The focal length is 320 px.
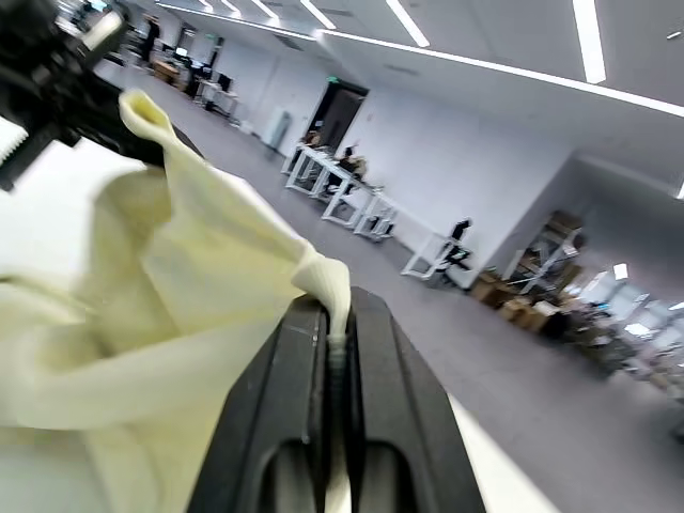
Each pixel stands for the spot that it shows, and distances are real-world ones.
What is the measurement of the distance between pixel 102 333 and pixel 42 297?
8.5 cm

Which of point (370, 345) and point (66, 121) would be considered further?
point (66, 121)

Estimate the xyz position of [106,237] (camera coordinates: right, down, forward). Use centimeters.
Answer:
(-14.3, -2.3, 19.8)

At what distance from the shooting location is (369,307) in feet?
0.256

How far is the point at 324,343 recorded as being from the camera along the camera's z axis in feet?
0.227

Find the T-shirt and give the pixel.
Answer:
[182,290]

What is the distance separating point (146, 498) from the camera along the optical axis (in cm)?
18.2

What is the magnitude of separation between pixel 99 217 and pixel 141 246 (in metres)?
0.030

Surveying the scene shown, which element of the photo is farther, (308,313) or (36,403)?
(36,403)

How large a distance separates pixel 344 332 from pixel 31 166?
0.716ft

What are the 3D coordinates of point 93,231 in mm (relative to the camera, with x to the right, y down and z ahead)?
(-152, -27, 199)

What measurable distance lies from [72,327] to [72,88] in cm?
15.6

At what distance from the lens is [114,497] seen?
175 millimetres

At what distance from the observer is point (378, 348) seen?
6.5cm

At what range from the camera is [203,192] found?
0.139 meters

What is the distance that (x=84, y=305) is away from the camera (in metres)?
0.281

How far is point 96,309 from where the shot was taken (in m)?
0.205
